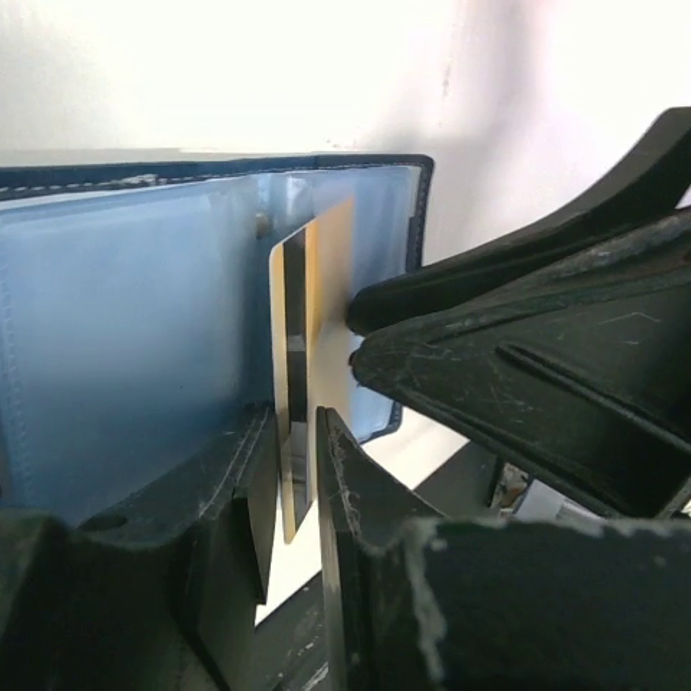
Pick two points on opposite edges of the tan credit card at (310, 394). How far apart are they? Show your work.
True size ≈ 7.7 cm
Edges: (310, 222), (310, 503)
Size in the image = 503 − 222 = 281 px
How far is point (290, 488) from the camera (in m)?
0.15
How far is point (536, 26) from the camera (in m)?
0.23
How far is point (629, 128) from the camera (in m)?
0.40
